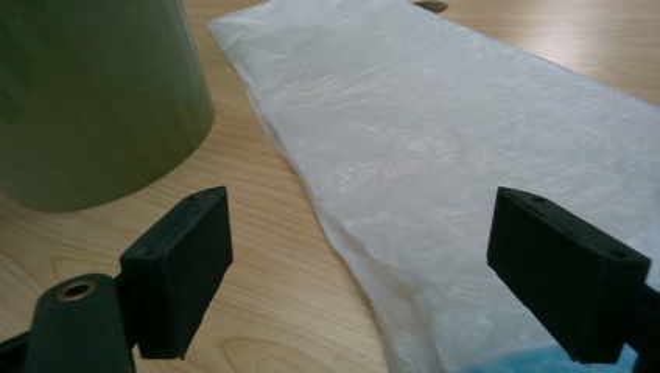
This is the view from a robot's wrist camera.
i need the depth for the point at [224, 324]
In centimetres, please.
Maybe 15.5 centimetres.

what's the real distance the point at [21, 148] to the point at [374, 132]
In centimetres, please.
The distance is about 21.0 centimetres.

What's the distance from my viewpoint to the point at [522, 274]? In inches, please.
The camera is 3.3 inches from the point at [522, 274].

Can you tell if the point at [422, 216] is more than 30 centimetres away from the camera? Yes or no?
No.

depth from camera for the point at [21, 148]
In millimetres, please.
Somewhere near 187 millimetres.

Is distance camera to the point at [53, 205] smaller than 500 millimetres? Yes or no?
Yes.

